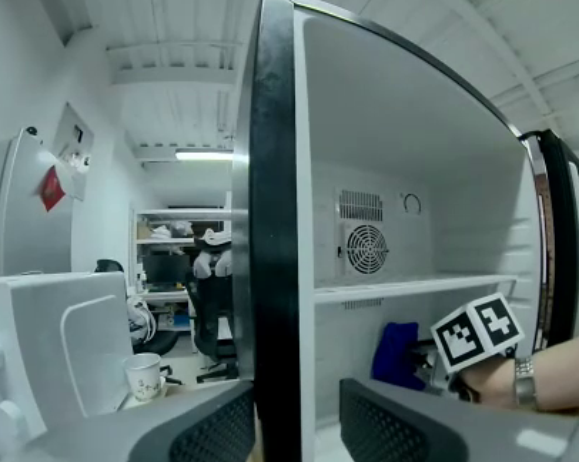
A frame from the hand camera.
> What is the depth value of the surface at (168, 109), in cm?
Roughly 235.8cm from the viewpoint.
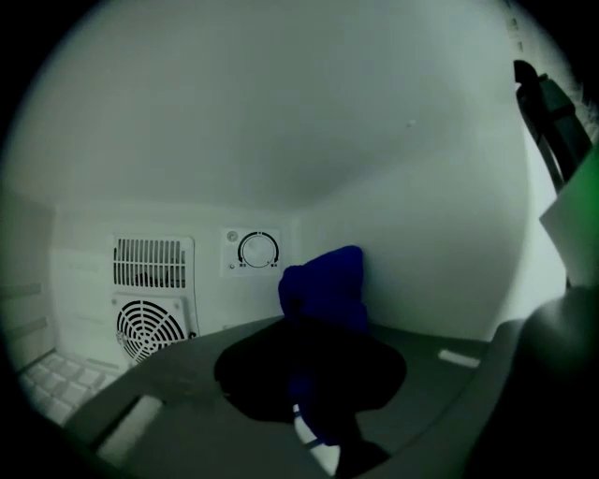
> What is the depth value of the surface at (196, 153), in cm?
Roughly 6.2cm from the viewpoint.
